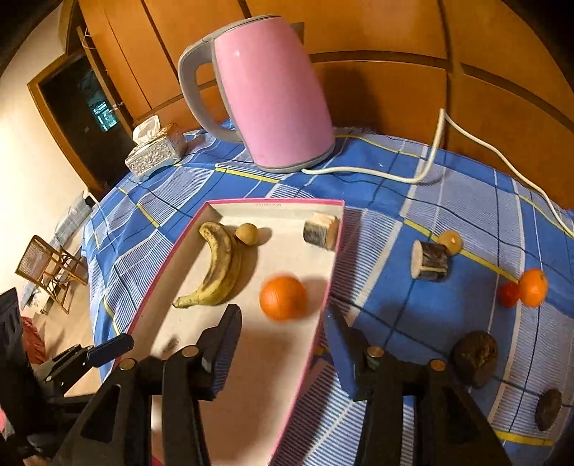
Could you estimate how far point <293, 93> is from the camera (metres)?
0.229
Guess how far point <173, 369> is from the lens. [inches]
2.5
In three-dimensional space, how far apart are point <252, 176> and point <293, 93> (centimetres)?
14.9
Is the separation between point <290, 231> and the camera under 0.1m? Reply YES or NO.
NO
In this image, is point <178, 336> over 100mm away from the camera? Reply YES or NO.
YES
